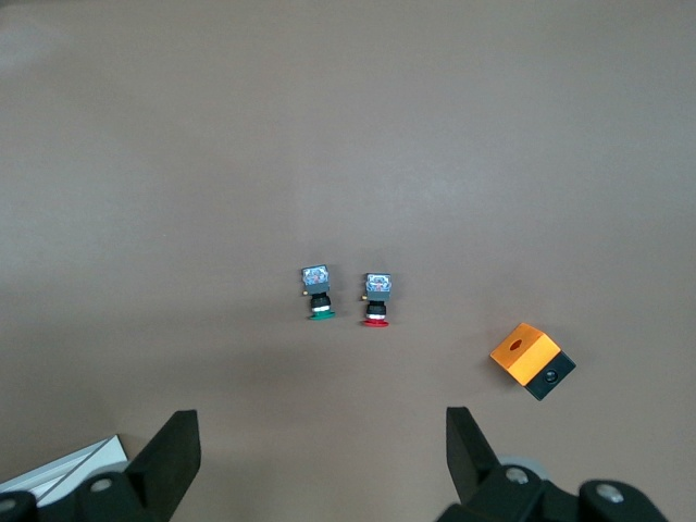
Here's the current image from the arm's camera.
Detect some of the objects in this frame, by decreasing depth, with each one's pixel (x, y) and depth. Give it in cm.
- small device with red base: [377, 285], 61.1 cm
- small device with green base: [315, 278], 60.9 cm
- orange and black block: [529, 355], 56.9 cm

